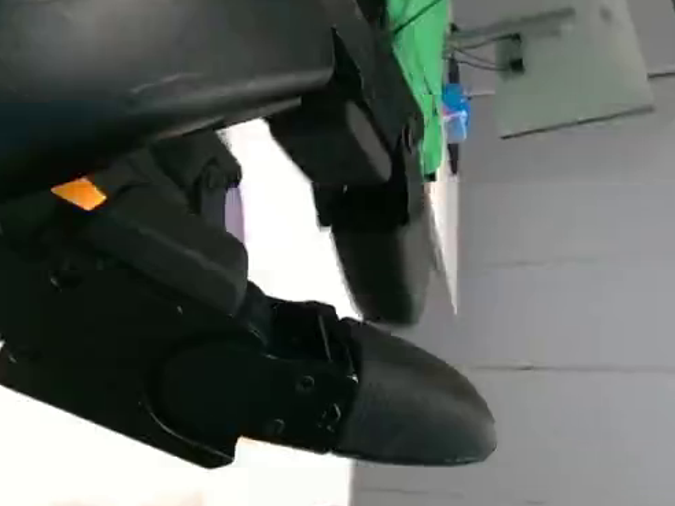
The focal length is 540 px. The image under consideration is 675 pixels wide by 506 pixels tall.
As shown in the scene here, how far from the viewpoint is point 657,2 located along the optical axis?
2353 millimetres

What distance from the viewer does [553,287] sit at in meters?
1.660

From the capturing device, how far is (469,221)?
1.850m

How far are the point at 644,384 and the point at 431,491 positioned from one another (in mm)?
640

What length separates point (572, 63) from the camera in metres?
1.306

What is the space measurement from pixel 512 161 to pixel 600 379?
2.673 feet

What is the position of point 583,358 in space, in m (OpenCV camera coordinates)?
(0.697, 0.300, 1.530)

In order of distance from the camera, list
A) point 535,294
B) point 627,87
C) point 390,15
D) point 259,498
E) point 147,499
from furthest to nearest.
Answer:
1. point 535,294
2. point 627,87
3. point 390,15
4. point 259,498
5. point 147,499

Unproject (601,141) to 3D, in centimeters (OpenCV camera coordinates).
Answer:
(93.6, -39.6, 188.2)

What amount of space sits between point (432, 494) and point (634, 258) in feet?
3.033

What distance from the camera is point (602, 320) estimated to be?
5.149ft

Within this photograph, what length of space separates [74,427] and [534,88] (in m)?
1.324

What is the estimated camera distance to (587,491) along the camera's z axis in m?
1.365

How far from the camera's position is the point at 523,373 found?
155.6cm

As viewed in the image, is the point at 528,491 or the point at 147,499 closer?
the point at 147,499

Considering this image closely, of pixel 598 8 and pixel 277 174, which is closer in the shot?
pixel 277 174

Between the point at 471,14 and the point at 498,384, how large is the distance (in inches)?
41.94

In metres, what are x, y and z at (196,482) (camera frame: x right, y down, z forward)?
(-0.097, 0.158, 0.379)

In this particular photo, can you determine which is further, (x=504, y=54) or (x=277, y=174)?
(x=504, y=54)

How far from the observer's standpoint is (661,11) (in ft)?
7.612

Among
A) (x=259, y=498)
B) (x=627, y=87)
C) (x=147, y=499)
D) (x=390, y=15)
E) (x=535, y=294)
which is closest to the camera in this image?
(x=147, y=499)

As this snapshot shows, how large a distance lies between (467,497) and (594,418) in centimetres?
39.8

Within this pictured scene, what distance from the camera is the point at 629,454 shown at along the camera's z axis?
1380mm
